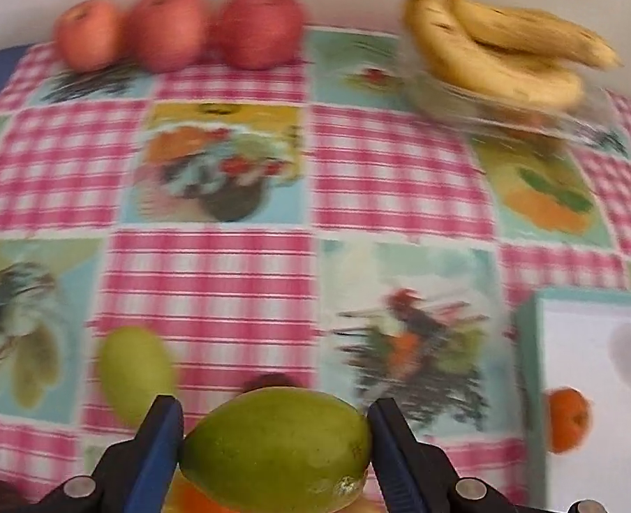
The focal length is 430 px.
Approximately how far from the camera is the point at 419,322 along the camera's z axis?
238mm

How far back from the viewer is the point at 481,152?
0.313 m

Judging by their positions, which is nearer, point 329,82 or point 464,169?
point 464,169

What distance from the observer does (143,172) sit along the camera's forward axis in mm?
262

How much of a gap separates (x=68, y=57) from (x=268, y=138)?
201 mm

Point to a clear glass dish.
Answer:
(507, 115)

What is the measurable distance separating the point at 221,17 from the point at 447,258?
0.252m

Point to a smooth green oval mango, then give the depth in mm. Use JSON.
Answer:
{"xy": [278, 454], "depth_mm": 87}

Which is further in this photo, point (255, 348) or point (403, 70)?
point (403, 70)

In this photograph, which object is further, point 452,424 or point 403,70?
point 403,70

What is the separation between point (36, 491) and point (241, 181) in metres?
0.221

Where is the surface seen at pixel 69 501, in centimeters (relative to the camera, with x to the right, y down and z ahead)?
(-4.2, 4.3, 5.7)

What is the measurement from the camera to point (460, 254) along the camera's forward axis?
0.259 meters

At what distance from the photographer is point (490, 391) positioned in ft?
0.728

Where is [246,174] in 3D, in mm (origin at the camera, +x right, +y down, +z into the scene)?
(-43, -53, 270)

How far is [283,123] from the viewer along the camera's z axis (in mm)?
299

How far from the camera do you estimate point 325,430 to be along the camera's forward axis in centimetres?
9.1

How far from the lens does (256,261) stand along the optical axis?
0.796ft

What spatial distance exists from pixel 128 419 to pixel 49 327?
0.280ft
